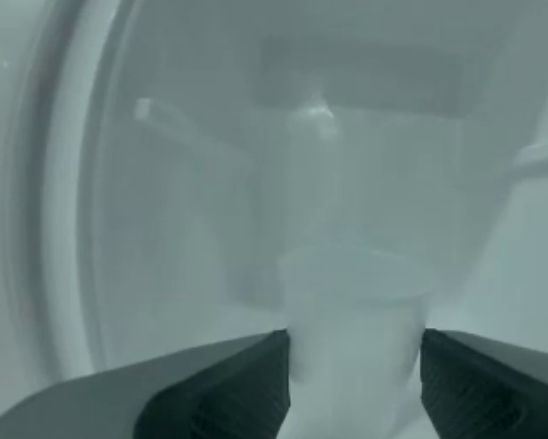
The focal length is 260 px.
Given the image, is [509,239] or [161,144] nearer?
[509,239]

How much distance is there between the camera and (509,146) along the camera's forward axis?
0.181 meters

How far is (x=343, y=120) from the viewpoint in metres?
0.238

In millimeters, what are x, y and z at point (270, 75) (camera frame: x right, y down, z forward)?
(-10, -147, 252)

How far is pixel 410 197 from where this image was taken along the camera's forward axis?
232 millimetres

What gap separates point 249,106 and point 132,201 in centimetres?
17.2

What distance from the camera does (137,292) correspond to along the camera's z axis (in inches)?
12.77

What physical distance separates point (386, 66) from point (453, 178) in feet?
0.440

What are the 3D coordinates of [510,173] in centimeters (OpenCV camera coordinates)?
(22.8, -4.5, 18.4)

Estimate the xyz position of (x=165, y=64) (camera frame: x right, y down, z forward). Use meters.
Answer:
(-0.132, -0.169, 0.275)

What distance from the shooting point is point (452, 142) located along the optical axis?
0.691 ft

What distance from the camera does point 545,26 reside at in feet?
0.402

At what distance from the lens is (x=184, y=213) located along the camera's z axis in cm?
29.4

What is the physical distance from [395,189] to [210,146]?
19.8 cm

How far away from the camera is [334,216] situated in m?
0.254

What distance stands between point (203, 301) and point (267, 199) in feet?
0.459

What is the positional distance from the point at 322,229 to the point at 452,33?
24.3cm

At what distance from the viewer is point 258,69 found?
0.837 ft

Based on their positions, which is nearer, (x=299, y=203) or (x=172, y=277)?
(x=299, y=203)

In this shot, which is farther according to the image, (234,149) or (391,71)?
(234,149)

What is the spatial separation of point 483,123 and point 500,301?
0.196 m
